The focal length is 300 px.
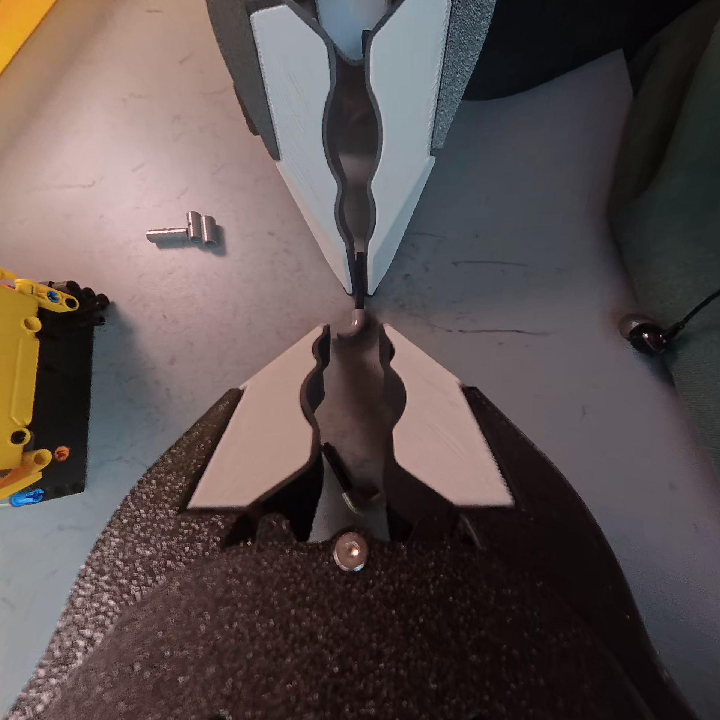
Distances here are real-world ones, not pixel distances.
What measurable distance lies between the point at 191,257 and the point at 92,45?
188 millimetres

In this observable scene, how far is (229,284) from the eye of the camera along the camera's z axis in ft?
0.553

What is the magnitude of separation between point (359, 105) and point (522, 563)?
21.5cm

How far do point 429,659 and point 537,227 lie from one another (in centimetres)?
18.3

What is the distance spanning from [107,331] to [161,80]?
17.3cm

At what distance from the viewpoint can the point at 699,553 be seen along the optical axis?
0.126m

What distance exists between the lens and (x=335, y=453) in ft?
0.477

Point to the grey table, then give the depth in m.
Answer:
[506,233], 0.160 m

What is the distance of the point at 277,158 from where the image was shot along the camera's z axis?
0.121 meters

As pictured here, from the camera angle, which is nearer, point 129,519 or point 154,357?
point 129,519

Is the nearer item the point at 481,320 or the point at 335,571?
the point at 335,571

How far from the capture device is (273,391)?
94mm

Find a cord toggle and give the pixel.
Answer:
(642, 335)

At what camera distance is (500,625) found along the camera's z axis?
4.4 cm

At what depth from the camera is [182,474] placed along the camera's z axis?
2.72 inches

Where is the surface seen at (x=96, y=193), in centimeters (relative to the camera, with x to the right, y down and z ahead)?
(-16.4, -10.3, 18.8)

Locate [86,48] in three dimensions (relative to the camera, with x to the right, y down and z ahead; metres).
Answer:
(-0.191, -0.218, 0.211)

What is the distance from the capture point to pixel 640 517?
0.427ft

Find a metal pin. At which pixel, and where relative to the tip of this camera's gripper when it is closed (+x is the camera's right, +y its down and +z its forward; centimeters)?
(191,233), offset (-9.4, -5.6, 1.5)

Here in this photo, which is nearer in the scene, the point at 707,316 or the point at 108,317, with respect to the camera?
the point at 707,316
